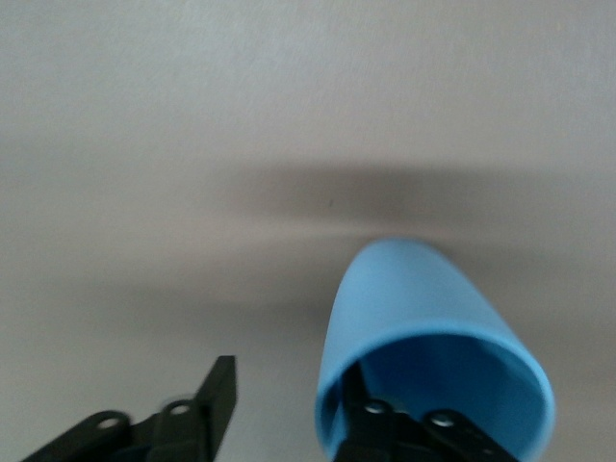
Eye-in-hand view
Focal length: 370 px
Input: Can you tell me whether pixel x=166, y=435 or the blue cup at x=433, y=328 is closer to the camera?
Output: pixel x=166, y=435
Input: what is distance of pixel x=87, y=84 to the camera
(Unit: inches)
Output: 7.5
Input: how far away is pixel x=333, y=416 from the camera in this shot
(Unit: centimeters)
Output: 14.2
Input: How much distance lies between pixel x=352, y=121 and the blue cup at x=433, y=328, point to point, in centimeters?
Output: 11.7
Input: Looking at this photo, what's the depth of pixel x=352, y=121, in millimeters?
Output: 196
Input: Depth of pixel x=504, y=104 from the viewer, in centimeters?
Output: 19.1
